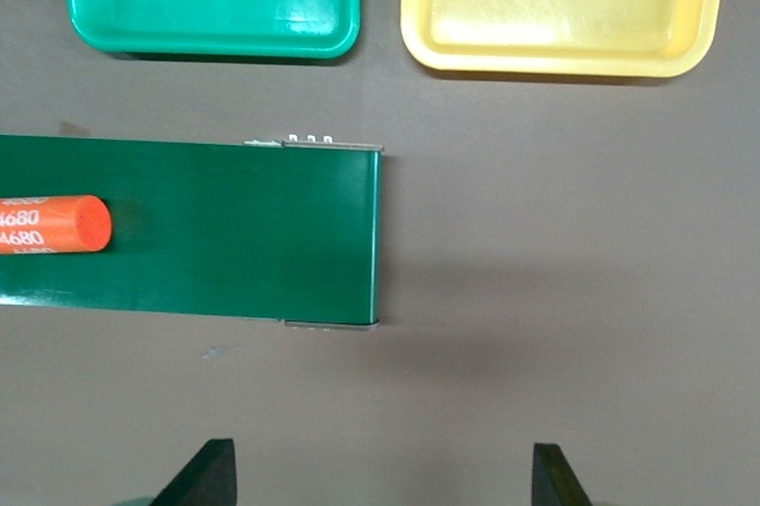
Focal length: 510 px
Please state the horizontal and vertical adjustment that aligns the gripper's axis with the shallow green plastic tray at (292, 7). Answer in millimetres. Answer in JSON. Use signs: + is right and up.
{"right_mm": -103, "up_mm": 262}
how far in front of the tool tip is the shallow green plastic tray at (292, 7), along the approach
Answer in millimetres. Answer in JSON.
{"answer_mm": 321}
